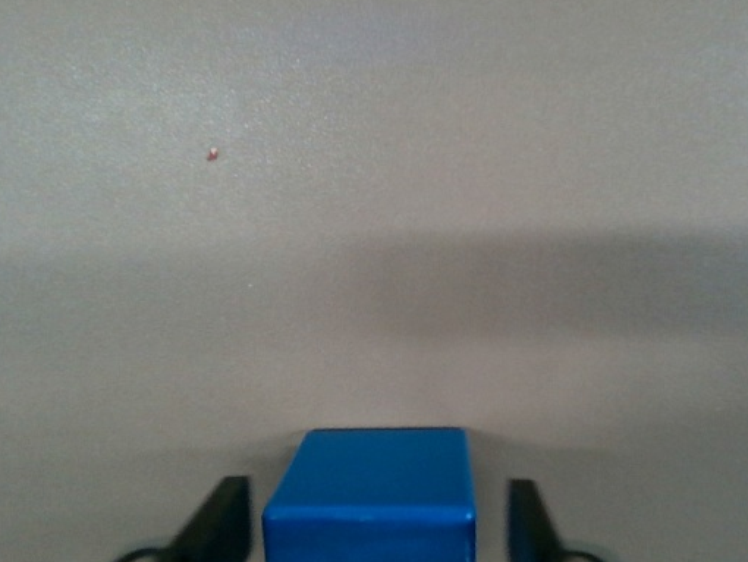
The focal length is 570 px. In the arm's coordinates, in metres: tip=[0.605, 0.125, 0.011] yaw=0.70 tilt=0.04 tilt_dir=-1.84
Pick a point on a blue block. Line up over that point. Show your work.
Blue block: at (371, 536)
Going straight down, the gripper lands at: (384, 503)
Gap right in the image ≈ -0.001 m
Gap up in the image ≈ 0.008 m (measured parallel to the ground, though from here the point appears below the landing spot)
Image right, in the arm's axes = (cos(yaw), sin(yaw)) = (cos(0.70), sin(0.70)) = (0.765, 0.644)
Image up, in the arm's axes = (-sin(yaw), cos(yaw)) = (-0.644, 0.765)
Move = gap right * image right + gap up * image up = -0.001 * (0.765, 0.644) + 0.008 * (-0.644, 0.765) = (-0.006, 0.005) m
Goal = tip + move = (0.605, 0.125) + (-0.006, 0.005) = (0.599, 0.130) m
Length of the move = sqrt((-0.006)^2 + 0.005^2) = 0.008 m
Already lined up (within 0.02 m)? 0.008 < 0.02, so yes
